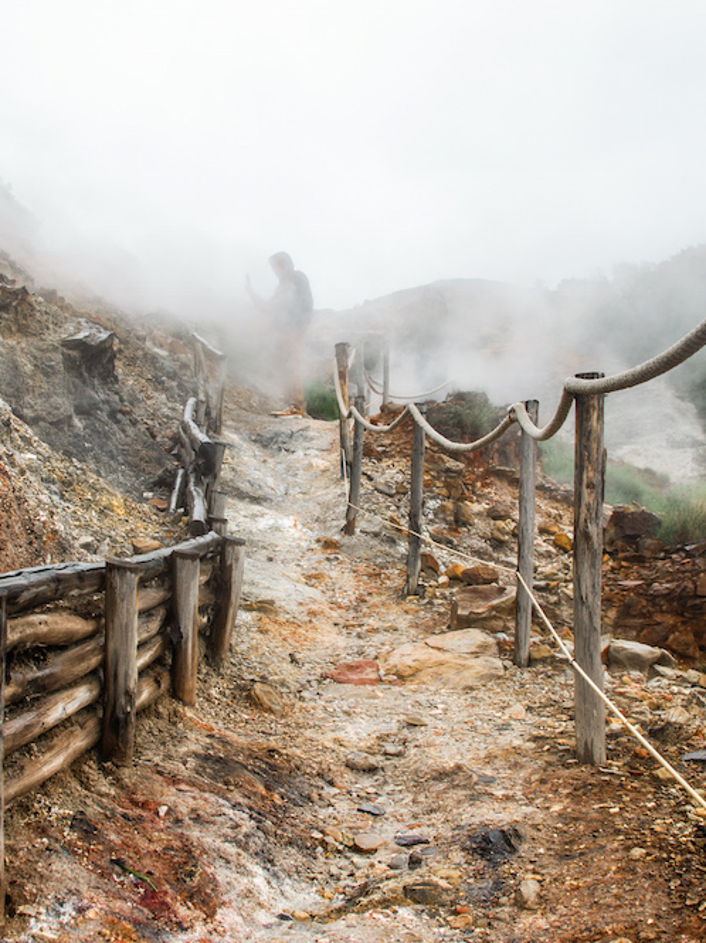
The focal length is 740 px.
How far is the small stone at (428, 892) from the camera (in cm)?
277.9
